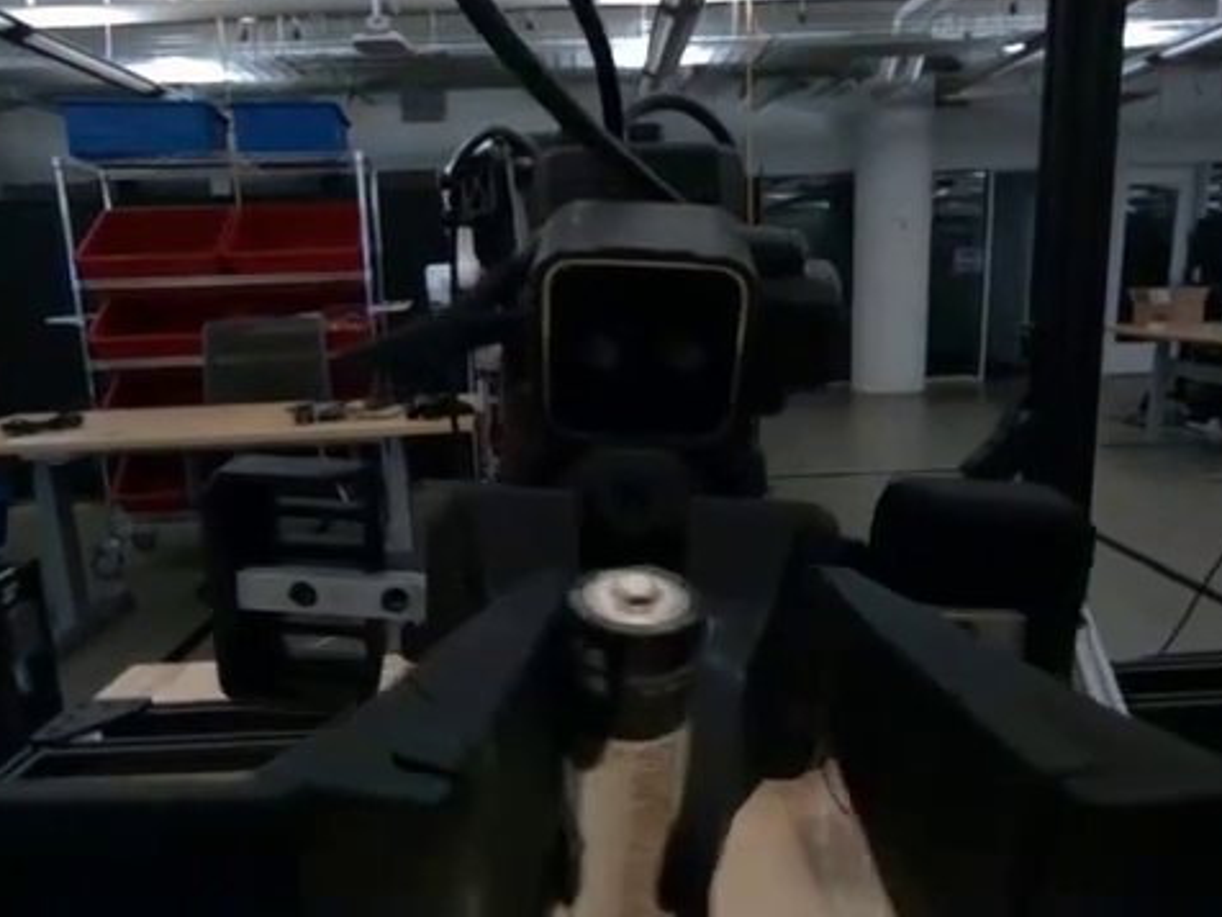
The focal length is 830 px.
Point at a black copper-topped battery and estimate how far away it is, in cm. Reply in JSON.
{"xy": [640, 625], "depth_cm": 9.1}
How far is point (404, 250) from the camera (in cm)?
375.1
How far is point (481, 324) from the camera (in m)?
0.226
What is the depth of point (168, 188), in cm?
365.4
